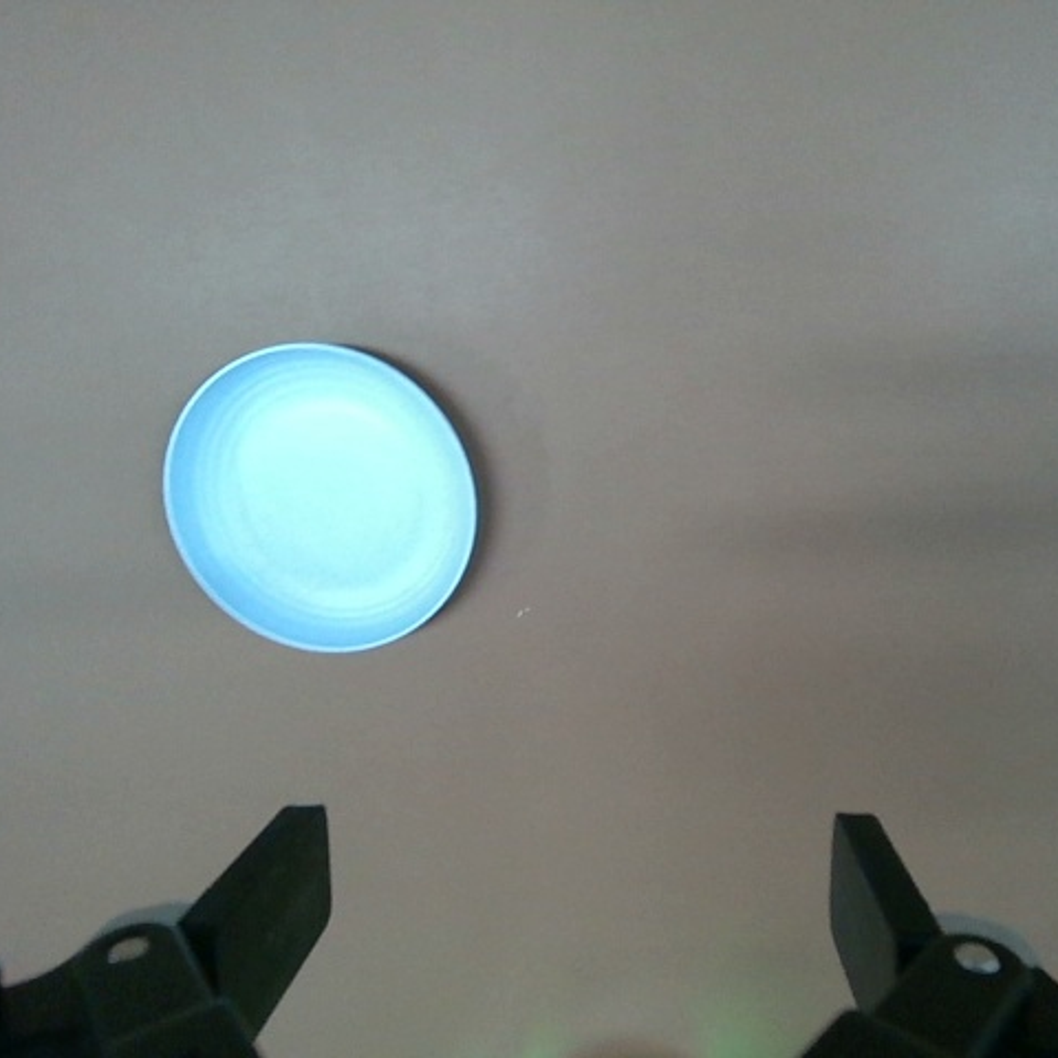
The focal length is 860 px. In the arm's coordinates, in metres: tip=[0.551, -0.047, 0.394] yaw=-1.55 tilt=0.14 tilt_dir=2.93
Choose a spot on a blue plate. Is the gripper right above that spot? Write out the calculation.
Blue plate: pixel (316, 474)
Going straight down, the gripper lands at: (639, 495)
Offset right in the image: about -0.208 m
Offset up in the image: about 0.018 m
Image right, in the arm's axes = (cos(yaw), sin(yaw)) = (cos(-1.55), sin(-1.55)) = (0.021, -1.000)
Image up, in the arm's axes = (-sin(yaw), cos(yaw)) = (1.000, 0.021)
Move = offset right * image right + offset up * image up = -0.208 * (0.021, -1.000) + 0.018 * (1.000, 0.021) = (0.014, 0.208) m
Target = tip + move = (0.551, -0.047) + (0.014, 0.208) = (0.565, 0.161) m
Length of the move = sqrt(0.014^2 + 0.208^2) = 0.208 m
Lined up (within 0.02 m)? 0.208 >= 0.02, so no
